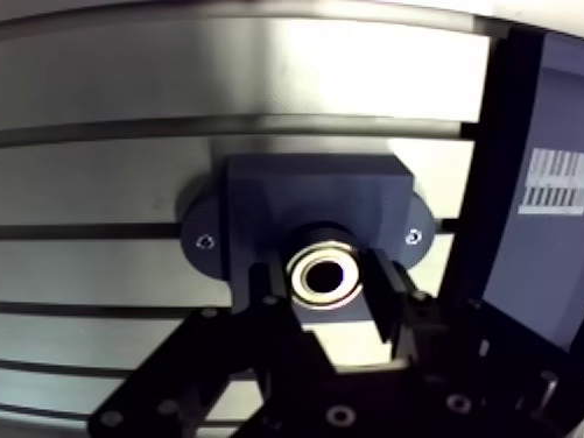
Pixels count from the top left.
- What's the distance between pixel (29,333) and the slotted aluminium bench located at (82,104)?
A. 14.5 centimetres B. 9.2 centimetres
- A. 14.5 centimetres
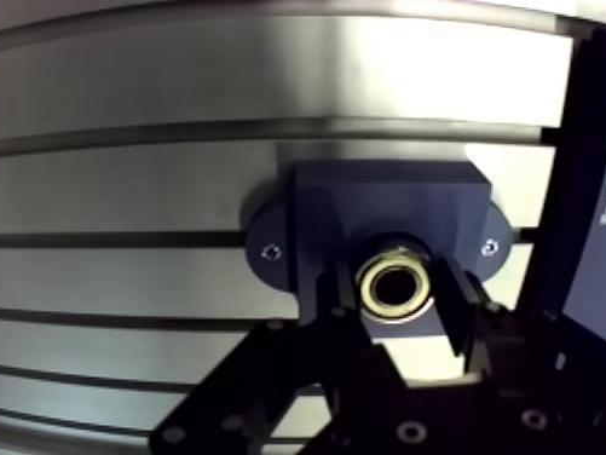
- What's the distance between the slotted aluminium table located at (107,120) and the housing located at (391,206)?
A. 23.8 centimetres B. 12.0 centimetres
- B. 12.0 centimetres
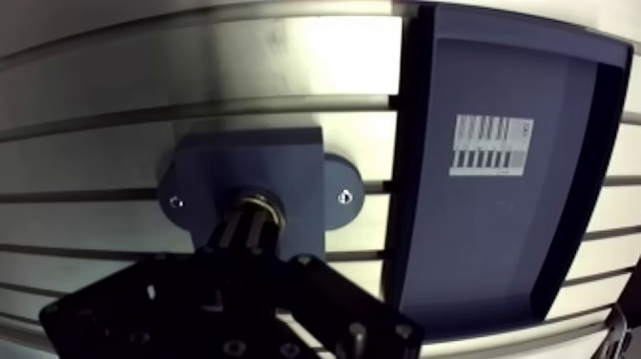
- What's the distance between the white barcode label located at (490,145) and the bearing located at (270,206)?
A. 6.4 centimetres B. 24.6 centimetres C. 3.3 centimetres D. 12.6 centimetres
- D. 12.6 centimetres
